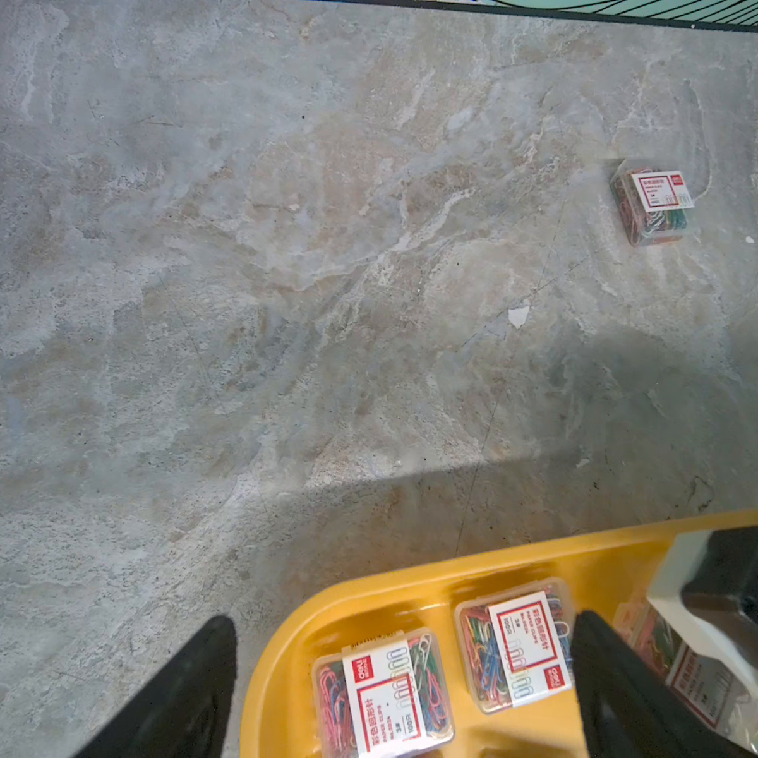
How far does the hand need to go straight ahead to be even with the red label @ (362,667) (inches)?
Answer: 2.9 inches.
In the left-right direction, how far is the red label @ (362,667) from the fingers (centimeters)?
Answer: 2.1 centimeters to the left.
